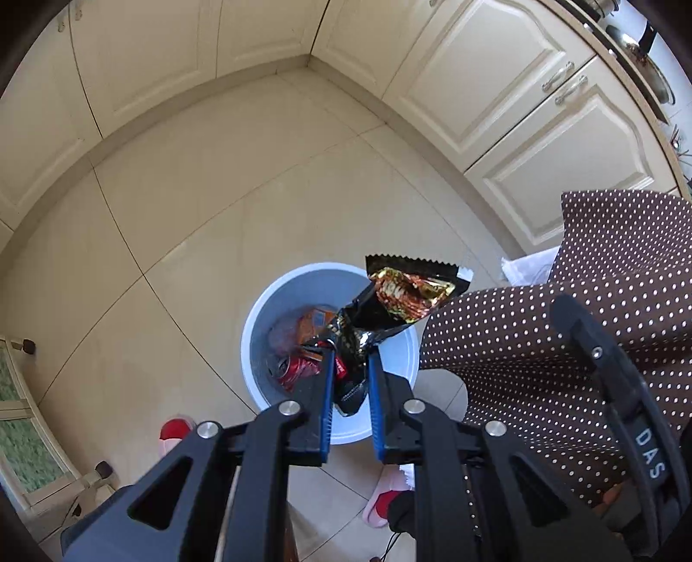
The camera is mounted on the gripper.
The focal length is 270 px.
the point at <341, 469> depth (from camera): 0.530 m
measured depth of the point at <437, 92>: 0.655 m
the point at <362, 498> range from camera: 0.520 m
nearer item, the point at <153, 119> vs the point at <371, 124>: the point at <153, 119>
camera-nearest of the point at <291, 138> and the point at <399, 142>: the point at <291, 138>
